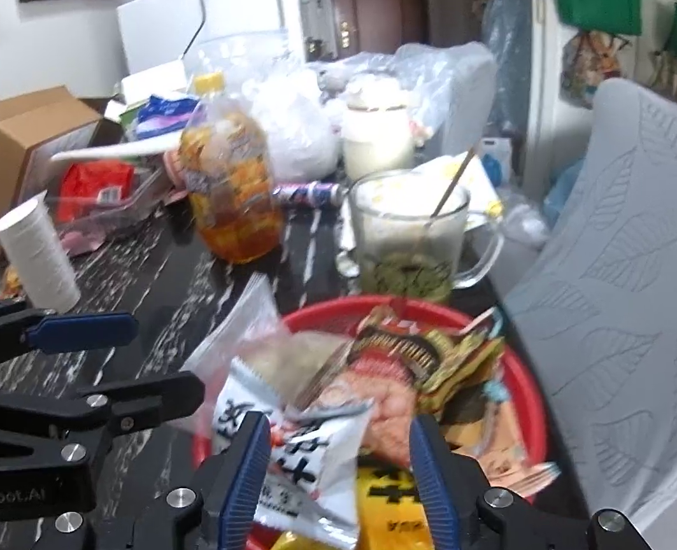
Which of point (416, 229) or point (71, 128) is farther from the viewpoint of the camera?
point (71, 128)

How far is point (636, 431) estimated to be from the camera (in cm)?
31.0

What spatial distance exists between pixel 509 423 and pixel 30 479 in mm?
169

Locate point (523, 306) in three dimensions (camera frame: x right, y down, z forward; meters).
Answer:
(0.281, 0.043, 0.550)

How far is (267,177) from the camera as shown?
379mm

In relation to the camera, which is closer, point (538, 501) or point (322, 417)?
point (322, 417)

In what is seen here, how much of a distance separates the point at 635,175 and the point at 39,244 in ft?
2.298

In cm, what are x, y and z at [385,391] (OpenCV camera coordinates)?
(1.9, 4.6, 14.8)

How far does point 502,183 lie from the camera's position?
1.904m

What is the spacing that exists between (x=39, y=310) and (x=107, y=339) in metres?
0.040

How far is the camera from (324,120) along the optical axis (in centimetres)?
51.4

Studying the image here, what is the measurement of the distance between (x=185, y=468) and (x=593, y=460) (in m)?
0.429

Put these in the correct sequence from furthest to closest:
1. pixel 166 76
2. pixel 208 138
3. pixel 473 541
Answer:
pixel 166 76
pixel 208 138
pixel 473 541

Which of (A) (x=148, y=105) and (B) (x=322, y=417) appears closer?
(B) (x=322, y=417)

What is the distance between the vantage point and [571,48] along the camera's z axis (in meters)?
1.384

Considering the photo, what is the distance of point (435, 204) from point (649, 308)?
290 millimetres

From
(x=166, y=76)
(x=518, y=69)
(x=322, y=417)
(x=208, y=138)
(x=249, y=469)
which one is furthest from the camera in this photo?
(x=518, y=69)

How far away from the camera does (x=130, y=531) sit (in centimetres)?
6.2

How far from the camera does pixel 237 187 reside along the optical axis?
36.2 centimetres

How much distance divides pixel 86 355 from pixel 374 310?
284 millimetres

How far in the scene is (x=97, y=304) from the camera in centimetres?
38.2

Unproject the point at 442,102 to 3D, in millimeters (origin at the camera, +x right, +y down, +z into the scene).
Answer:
(153, -262, 537)

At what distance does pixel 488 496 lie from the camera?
2.82 inches
